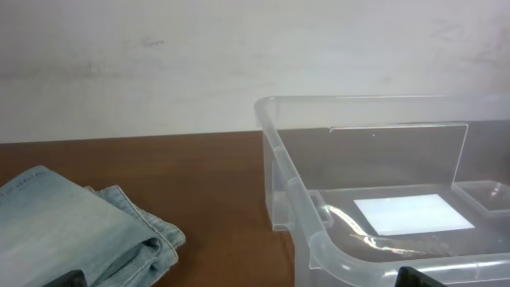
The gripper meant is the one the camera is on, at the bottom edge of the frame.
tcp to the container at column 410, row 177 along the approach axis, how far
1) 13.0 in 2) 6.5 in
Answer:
1) 13.0 in
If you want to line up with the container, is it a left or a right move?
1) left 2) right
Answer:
2) right
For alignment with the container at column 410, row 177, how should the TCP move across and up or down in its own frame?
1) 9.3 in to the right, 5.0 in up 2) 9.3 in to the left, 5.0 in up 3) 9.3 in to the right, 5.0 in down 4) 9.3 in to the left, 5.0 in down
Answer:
3) 9.3 in to the right, 5.0 in down
